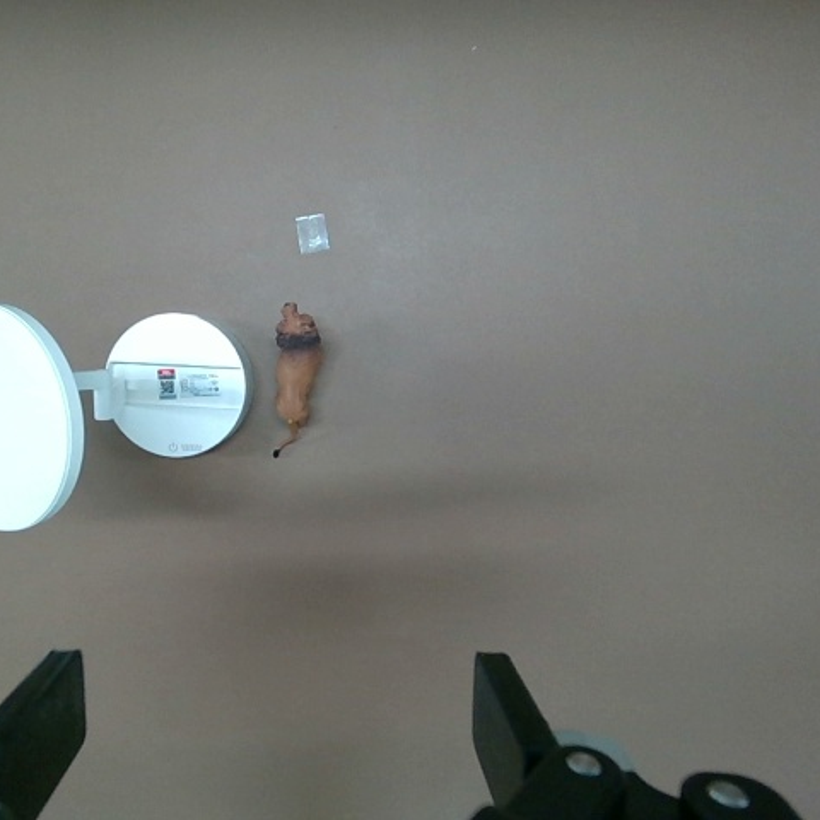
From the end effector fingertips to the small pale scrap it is 0.444 m.
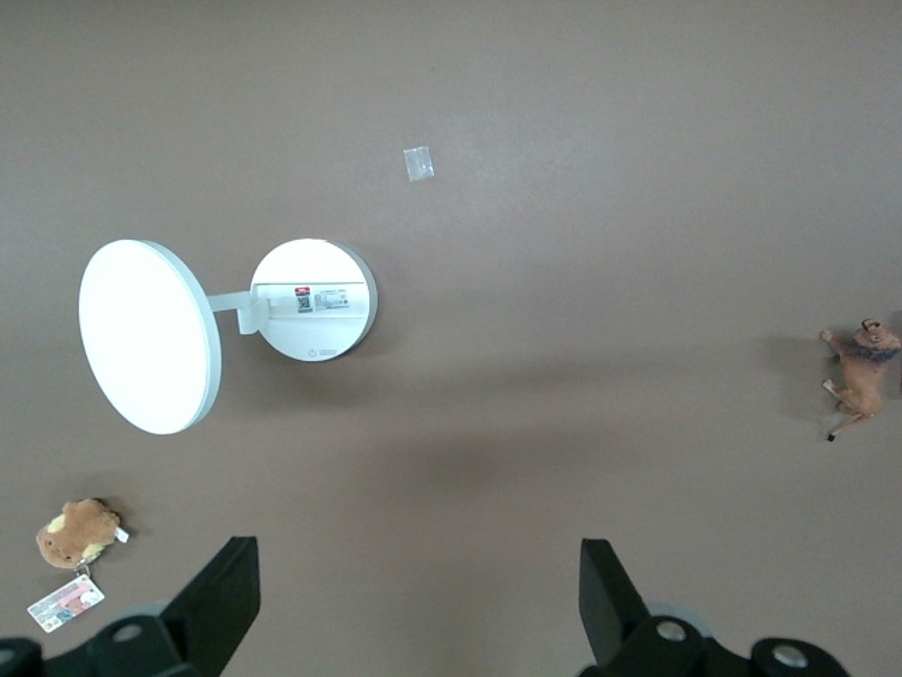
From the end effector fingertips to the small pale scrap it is 0.438 m.
